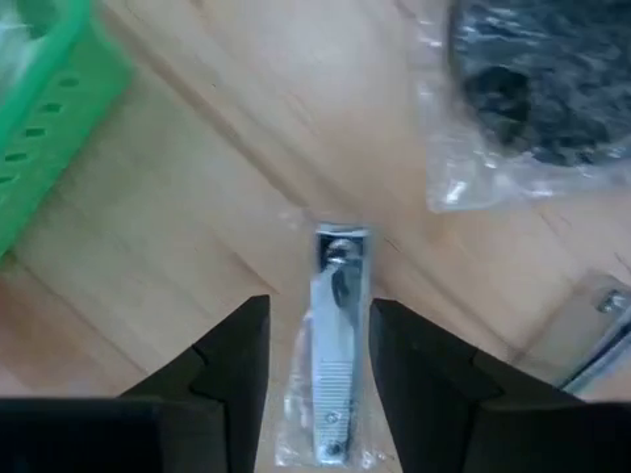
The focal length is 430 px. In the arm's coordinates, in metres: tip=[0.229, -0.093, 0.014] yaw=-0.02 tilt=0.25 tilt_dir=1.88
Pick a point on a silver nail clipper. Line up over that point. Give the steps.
Silver nail clipper: pixel (333, 344)
Spot straight below the gripper: (318, 292)
Gap right in the picture ≈ 0.004 m
Gap up in the picture ≈ -0.017 m
Picture right, in the arm's axes = (cos(yaw), sin(yaw)) = (cos(-0.02), sin(-0.02)) = (1.000, -0.020)
Picture up, in the arm's axes = (-sin(yaw), cos(yaw)) = (0.020, 1.000)
Move = gap right × picture right + gap up × picture up = 0.004 × (1.000, -0.020) + (-0.017) × (0.020, 1.000) = (0.004, -0.017) m
Goal = tip + move = (0.229, -0.093) + (0.004, -0.017) = (0.233, -0.110) m
Length of the move = √(0.004² + (-0.017)²) = 0.017 m
Lined up before the move (within 0.02 m)? 0.017 < 0.02, so yes
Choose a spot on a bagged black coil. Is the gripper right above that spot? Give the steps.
Bagged black coil: pixel (563, 72)
Spot straight below the gripper: (318, 292)
Gap right in the picture ≈ 0.066 m
Gap up in the picture ≈ 0.062 m
Picture right, in the arm's axes = (cos(yaw), sin(yaw)) = (cos(-0.02), sin(-0.02)) = (1.000, -0.020)
Picture up, in the arm's axes = (-sin(yaw), cos(yaw)) = (0.020, 1.000)
Move = gap right × picture right + gap up × picture up = 0.066 × (1.000, -0.020) + 0.062 × (0.020, 1.000) = (0.067, 0.061) m
Goal = tip + move = (0.229, -0.093) + (0.067, 0.061) = (0.296, -0.032) m
Length of the move = √(0.067² + 0.061²) = 0.091 m
Lined up (within 0.02 m)? 0.091 ≥ 0.02, so no
